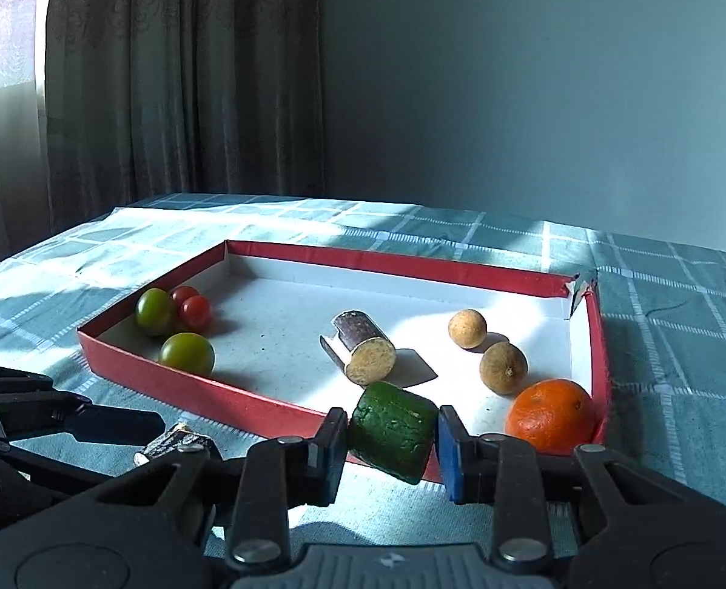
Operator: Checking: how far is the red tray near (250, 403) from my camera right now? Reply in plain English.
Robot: The camera depth at the red tray near (250, 403) is 217 millimeters.
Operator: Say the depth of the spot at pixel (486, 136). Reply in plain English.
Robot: The spot at pixel (486, 136) is at a depth of 1120 millimeters.
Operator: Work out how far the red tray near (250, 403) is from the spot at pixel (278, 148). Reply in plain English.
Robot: Measured point to point, the red tray near (250, 403) and the spot at pixel (278, 148) are 1176 millimeters apart.
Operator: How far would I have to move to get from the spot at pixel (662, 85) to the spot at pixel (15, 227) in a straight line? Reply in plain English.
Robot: The direct distance between the spot at pixel (662, 85) and the spot at pixel (15, 227) works out to 1497 millimeters.
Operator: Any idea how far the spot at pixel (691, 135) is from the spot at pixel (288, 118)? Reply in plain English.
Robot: The distance of the spot at pixel (691, 135) from the spot at pixel (288, 118) is about 1122 millimeters.
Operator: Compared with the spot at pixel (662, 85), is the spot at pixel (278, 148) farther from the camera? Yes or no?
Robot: yes
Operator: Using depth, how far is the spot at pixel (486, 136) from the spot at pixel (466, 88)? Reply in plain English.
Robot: Between the spot at pixel (486, 136) and the spot at pixel (466, 88), the distance is 149 millimeters.
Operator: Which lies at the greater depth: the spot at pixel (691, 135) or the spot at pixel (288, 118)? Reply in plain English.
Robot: From the camera's viewpoint, the farther of the spot at pixel (691, 135) and the spot at pixel (288, 118) is the spot at pixel (288, 118).
